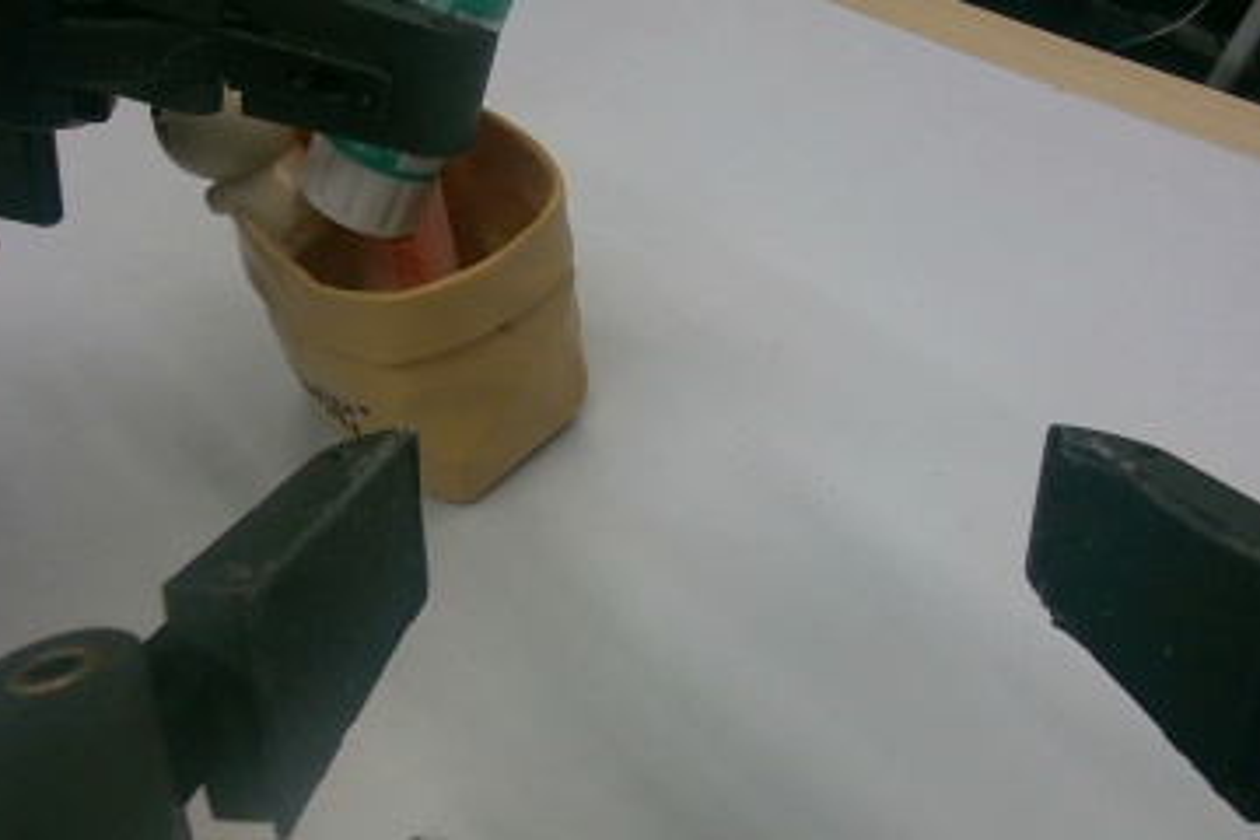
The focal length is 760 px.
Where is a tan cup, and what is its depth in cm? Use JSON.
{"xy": [449, 358], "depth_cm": 16.1}
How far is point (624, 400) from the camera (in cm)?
22.8
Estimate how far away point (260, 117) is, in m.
0.126
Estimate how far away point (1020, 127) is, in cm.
32.2
